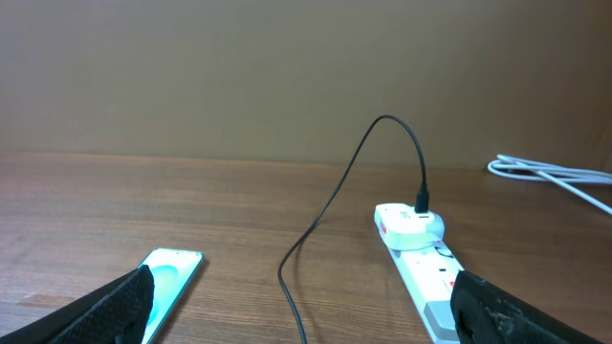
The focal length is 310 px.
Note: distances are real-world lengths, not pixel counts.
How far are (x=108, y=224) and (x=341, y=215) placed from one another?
1.117 ft

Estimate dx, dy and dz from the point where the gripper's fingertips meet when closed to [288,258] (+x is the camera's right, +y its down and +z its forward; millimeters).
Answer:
(-18, 73, 287)

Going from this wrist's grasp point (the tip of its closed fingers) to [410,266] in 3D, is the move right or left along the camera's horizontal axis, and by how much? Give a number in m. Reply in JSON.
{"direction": "right", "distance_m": 0.118}

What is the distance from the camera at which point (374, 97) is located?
0.582 meters

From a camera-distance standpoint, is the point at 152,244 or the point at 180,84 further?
the point at 180,84

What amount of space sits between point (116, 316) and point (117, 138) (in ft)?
2.291

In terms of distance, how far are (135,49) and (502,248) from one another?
690 mm

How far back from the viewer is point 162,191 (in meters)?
0.530

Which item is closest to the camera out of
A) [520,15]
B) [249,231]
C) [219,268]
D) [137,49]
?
[219,268]

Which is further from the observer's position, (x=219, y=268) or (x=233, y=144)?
(x=233, y=144)

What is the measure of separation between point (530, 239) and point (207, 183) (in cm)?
50.6

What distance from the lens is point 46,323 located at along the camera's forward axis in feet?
0.199

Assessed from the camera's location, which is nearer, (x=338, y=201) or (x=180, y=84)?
(x=338, y=201)

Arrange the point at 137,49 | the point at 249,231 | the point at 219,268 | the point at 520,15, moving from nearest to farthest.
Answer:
the point at 219,268 → the point at 249,231 → the point at 520,15 → the point at 137,49

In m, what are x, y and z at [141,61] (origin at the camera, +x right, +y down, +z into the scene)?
(-0.311, -0.211, 0.591)

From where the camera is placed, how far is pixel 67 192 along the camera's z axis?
524 millimetres

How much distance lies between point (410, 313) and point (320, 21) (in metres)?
0.466

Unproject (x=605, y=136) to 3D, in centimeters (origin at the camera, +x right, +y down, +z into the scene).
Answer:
(56.2, -6.5, 57.1)

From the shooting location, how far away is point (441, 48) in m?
0.534

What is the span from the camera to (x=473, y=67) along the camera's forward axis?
1.780ft

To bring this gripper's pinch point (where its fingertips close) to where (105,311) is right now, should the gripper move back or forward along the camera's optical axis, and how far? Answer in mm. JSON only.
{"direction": "back", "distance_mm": 23}

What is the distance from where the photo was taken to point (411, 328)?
29.5cm

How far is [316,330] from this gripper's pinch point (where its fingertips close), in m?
0.230

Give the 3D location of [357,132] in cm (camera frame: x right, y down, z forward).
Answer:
(10.7, -7.7, 61.4)

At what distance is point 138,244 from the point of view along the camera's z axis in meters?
0.402

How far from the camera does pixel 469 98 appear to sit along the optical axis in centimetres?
56.7

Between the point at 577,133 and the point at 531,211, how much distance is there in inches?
8.77
